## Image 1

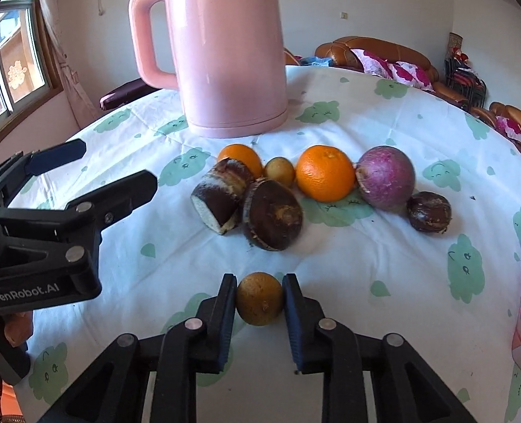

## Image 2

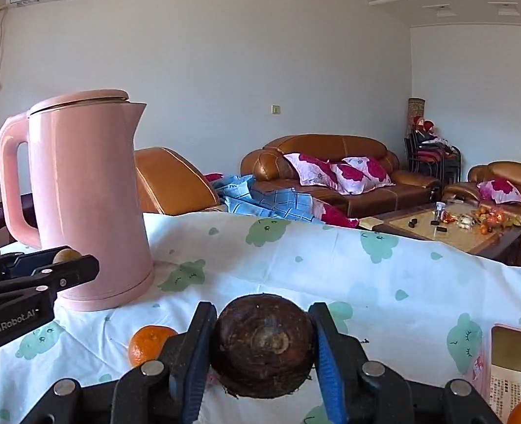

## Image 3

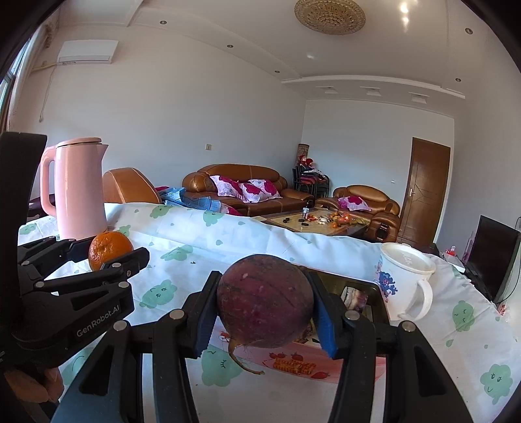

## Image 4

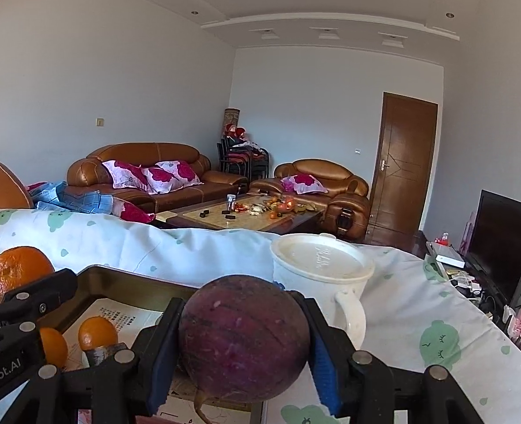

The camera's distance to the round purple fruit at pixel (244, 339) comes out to 7.7 cm.
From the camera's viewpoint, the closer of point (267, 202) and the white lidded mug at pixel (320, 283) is the white lidded mug at pixel (320, 283).
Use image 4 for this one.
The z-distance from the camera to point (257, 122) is 447.3 cm.
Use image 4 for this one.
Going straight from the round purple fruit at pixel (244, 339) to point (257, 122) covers 467.0 cm.
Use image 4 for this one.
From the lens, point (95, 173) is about 218.4 cm away.
